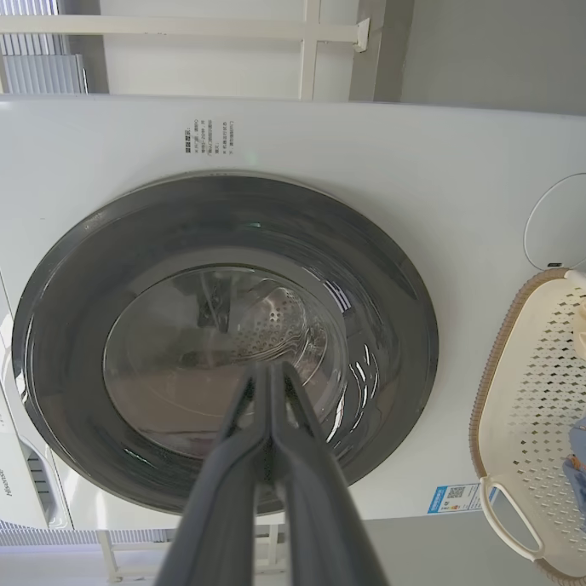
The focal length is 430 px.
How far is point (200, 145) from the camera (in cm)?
37.4
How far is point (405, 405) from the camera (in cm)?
49.0
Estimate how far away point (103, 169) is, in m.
0.380
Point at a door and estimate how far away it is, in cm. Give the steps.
Position in the image: (70, 341)
Edge pixels: (23, 373), (428, 298)
Span in pixels = sqrt((428 - 23)**2 + (373 - 298)**2) = 412 px
Real span ~ 41.6 cm
Depth = focal length * real span / span in pixels = 430 * 41.6 / 412 = 43.4 cm
